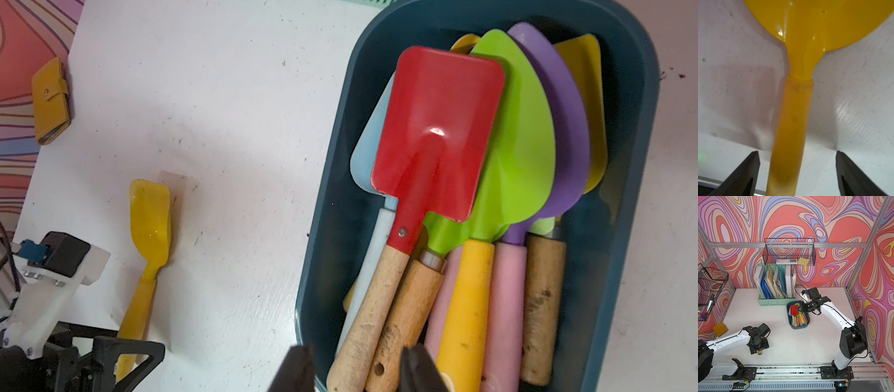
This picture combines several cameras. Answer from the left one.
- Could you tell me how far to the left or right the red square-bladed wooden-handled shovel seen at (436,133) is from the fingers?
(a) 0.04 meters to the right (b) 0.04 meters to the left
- (a)
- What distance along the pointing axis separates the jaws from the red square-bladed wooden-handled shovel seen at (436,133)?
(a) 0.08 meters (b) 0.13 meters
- (b)
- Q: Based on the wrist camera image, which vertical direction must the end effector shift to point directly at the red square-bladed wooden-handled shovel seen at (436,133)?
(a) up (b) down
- (a)
